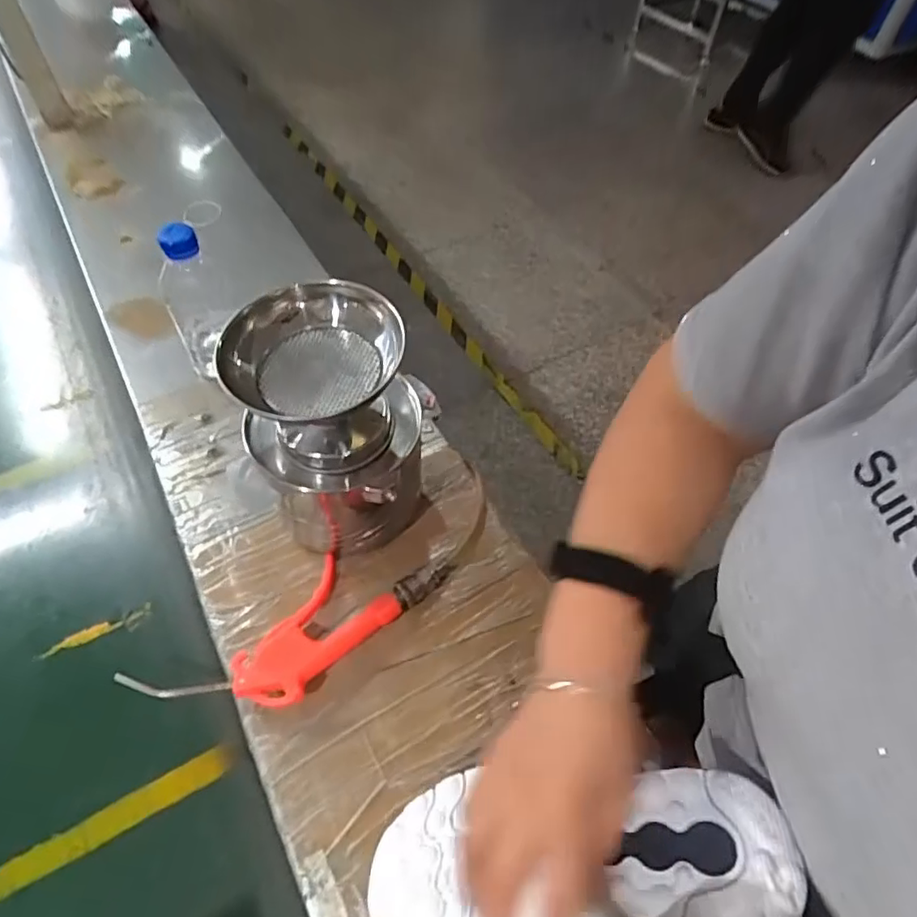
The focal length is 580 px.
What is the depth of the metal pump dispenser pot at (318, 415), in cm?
46.4
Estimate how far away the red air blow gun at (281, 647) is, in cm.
46.9
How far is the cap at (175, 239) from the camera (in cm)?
52.6
